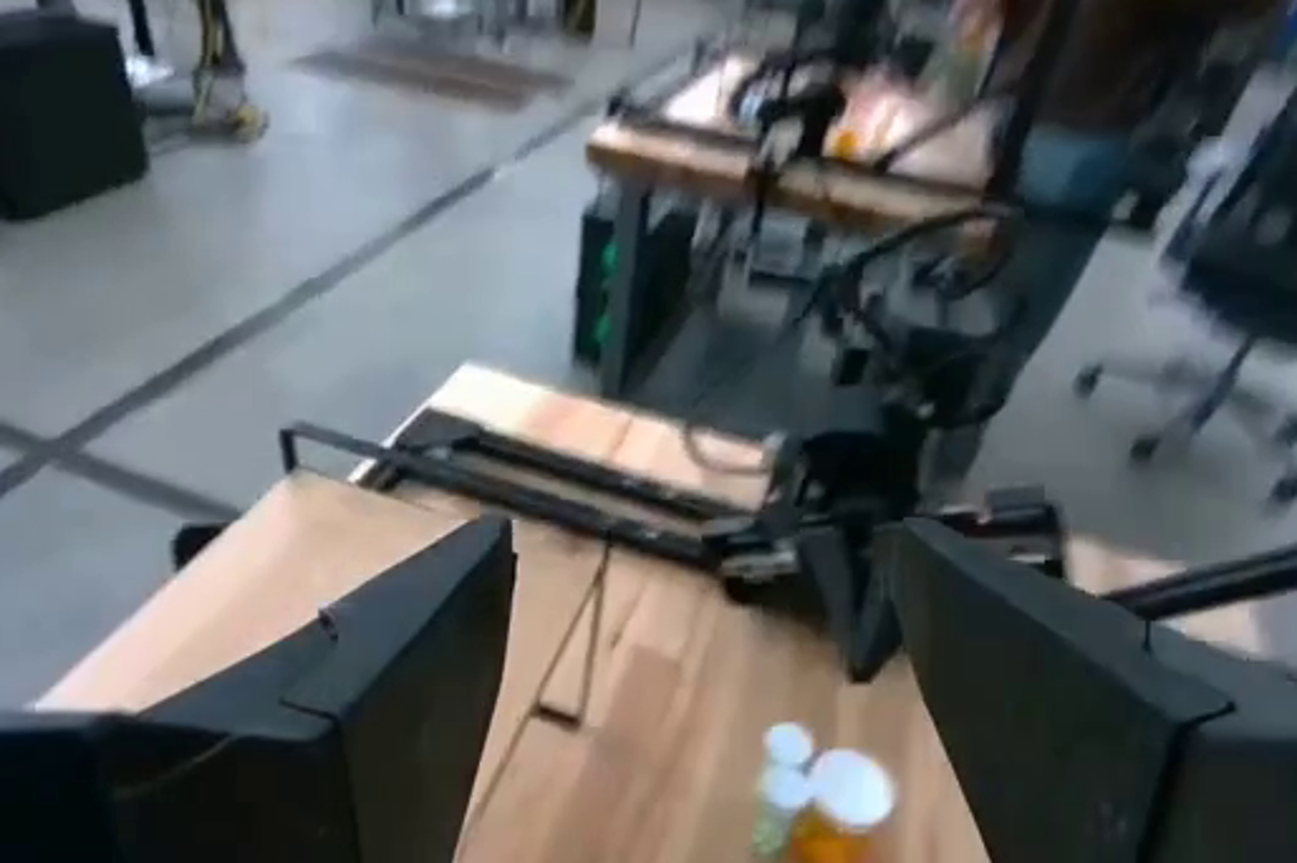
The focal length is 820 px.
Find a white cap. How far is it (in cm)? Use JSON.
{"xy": [851, 786], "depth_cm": 44.9}
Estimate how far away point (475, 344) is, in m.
2.471
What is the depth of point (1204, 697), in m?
0.061
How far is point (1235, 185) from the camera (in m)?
2.353
